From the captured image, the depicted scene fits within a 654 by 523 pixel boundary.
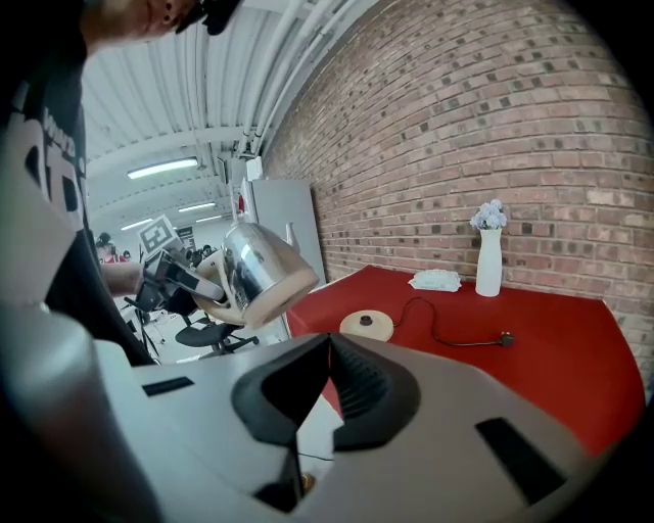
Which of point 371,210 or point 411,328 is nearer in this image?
point 411,328

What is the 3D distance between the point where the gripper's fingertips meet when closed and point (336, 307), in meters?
0.503

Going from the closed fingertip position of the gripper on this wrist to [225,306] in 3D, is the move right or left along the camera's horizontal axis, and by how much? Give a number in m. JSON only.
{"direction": "left", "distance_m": 0.175}

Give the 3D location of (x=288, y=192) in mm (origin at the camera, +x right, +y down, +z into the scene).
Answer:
(-331, -549, 1217)

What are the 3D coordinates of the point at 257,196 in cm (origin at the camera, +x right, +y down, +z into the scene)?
(-54.4, -46.9, 107.5)

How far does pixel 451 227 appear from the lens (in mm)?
558

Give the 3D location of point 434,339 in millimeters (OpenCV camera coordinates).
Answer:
(275, 211, 324)

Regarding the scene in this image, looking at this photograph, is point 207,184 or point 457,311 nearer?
point 457,311

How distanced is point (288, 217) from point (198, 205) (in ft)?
14.932

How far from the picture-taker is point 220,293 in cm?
22.8

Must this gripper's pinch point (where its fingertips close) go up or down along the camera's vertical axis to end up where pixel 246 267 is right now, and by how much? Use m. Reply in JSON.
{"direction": "up", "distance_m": 0.039}

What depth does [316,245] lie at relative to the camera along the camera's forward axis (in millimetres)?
1393

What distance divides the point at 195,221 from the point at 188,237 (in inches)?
21.04

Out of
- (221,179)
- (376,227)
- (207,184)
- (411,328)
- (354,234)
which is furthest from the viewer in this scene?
(207,184)

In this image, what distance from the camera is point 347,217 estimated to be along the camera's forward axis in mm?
1100

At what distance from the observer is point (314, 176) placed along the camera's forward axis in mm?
1321

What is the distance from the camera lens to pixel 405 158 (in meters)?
0.636

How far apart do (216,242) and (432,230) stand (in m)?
5.300

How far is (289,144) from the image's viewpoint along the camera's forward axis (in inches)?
62.06

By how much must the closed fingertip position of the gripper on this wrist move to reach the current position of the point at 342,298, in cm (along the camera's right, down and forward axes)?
(7.0, 12.4, 54.7)

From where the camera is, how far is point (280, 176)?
202.0 cm

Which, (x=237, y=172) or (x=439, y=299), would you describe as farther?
(x=237, y=172)

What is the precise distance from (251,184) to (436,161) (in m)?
1.180

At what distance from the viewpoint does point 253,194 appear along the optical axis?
1060 millimetres

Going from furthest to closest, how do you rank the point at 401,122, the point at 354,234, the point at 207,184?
the point at 207,184 > the point at 354,234 > the point at 401,122

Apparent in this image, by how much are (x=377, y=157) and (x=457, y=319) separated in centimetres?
85.1

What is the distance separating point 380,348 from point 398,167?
0.860 metres
